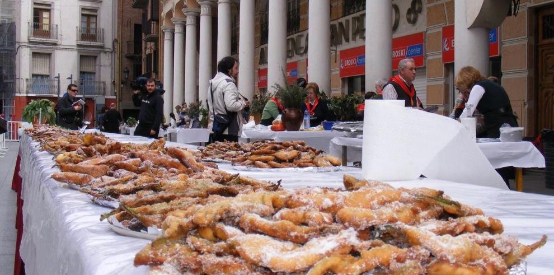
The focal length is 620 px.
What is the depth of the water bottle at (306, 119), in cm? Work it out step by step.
Endpoints: (307, 110), (306, 129)
True size ≈ 24.3 cm
Size in the image = sqrt((307 - 306)^2 + (129 - 110)^2) = 19 px
Distance = focal length * true size / size in the image = 620 * 24.3 / 19 = 792.9 cm
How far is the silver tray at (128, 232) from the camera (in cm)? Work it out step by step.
Endpoints: (108, 221), (159, 236)
True size ≈ 13.0 cm
Size in the image = sqrt((159 - 108)^2 + (236 - 221)^2) = 53 px
Distance = focal length * true size / size in the image = 620 * 13.0 / 53 = 152.1 cm
